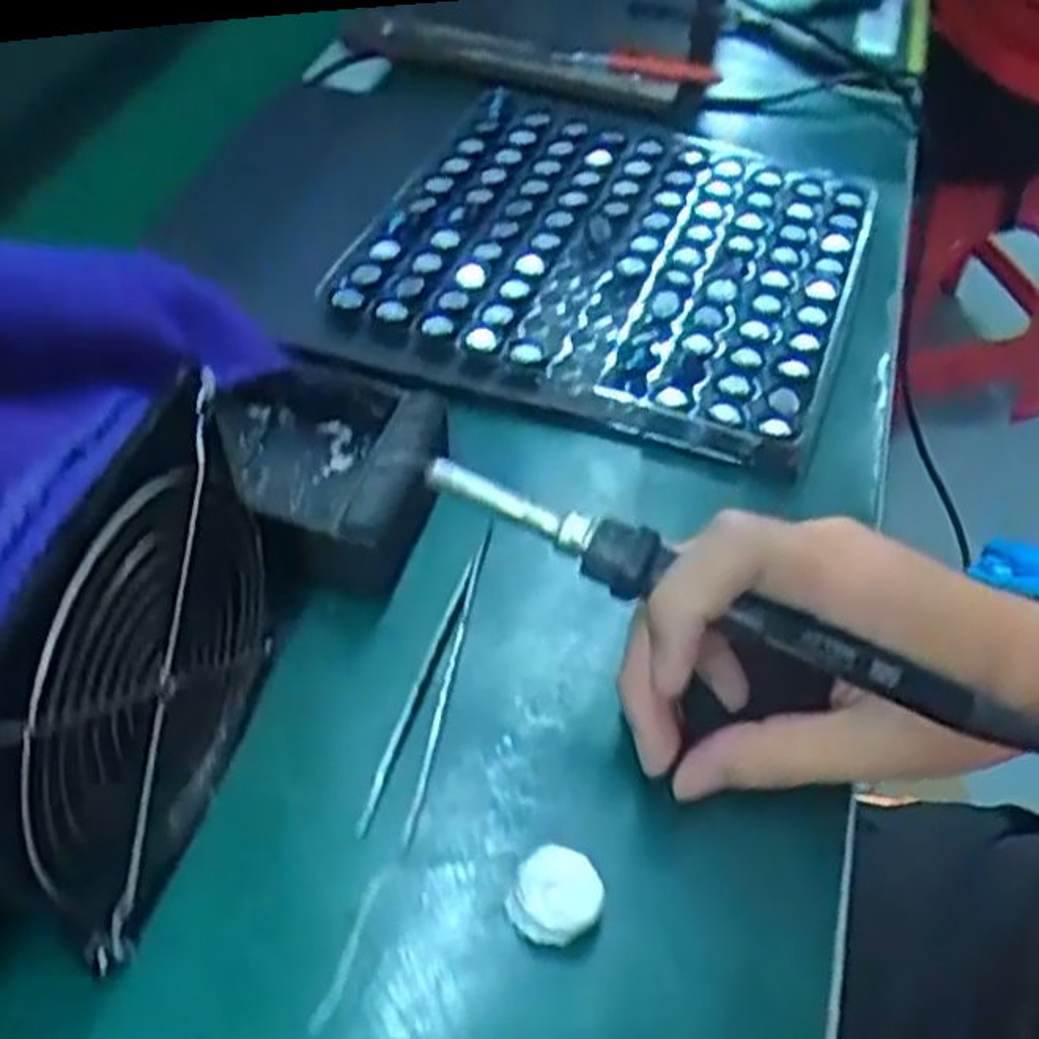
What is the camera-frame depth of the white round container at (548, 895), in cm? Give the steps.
Opposite edges: (554, 843), (554, 946)
Physical span across the line of sight ≈ 2.9 cm
Span in pixels = 946 - 843 = 103 px
Focal length ≈ 1090 px
Distance from the camera = focal length × physical span / span in pixels = 1090 × 2.9 / 103 = 30.7 cm
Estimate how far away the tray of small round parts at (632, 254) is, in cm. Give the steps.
Opposite edges: (338, 257), (826, 392)
Physical span across the line of sight ≈ 23.2 cm
Span in pixels = √((826 - 338)² + (392 - 257)²) = 506 px
Distance from the camera = focal length × physical span / span in pixels = 1090 × 23.2 / 506 = 50.0 cm
